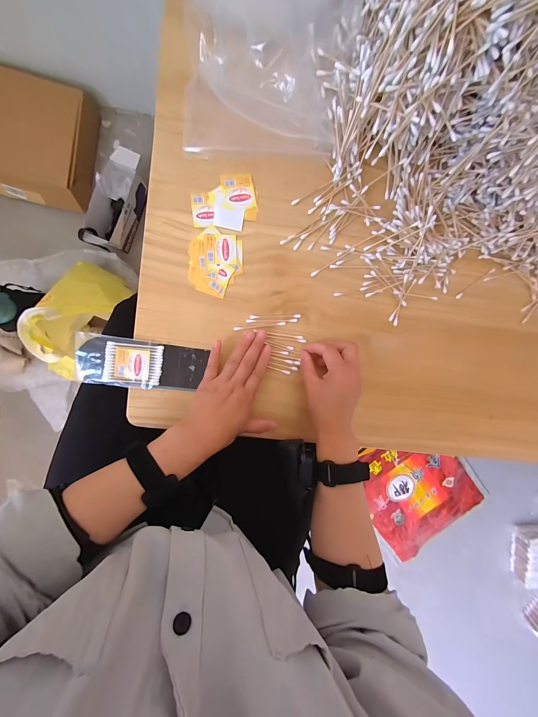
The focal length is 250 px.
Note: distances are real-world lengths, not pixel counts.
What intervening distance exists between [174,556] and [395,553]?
113.4 cm

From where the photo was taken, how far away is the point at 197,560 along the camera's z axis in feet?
0.701

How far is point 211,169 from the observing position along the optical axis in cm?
33.2

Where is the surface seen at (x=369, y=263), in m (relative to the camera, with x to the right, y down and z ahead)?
(0.142, -0.134, 0.357)

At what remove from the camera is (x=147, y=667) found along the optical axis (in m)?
0.154

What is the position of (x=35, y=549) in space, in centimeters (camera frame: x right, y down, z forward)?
(-19.1, 15.7, 20.7)

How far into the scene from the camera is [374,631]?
9.09 inches

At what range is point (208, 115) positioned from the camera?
1.048ft

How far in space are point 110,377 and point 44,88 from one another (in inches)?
53.55

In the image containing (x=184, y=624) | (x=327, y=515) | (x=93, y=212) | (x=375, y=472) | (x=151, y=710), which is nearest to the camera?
(x=151, y=710)

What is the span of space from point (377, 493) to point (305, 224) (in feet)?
3.280

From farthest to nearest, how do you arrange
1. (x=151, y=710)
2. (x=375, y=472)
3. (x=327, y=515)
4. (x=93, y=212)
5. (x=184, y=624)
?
(x=375, y=472) → (x=93, y=212) → (x=327, y=515) → (x=184, y=624) → (x=151, y=710)

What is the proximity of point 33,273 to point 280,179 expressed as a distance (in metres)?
0.853

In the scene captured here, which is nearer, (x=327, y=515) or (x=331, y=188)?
(x=327, y=515)

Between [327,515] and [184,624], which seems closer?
[184,624]

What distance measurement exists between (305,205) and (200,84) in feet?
0.616

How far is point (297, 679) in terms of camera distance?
0.156 m

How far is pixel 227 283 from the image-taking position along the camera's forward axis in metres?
0.346

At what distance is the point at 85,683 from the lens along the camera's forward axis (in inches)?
5.10

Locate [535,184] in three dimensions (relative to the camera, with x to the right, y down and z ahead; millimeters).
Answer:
(315, -206, 299)

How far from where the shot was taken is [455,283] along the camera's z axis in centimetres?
37.8

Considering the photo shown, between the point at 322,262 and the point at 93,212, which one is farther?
the point at 93,212

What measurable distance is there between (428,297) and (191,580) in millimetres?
436
